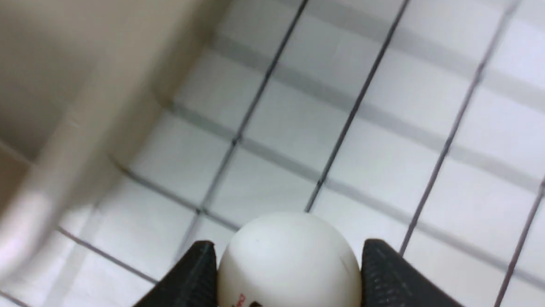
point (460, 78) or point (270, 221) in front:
Point (270, 221)
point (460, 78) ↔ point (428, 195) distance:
6 centimeters
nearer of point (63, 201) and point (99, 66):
Point (63, 201)
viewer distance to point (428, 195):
19 centimeters
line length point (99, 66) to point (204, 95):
5 centimeters
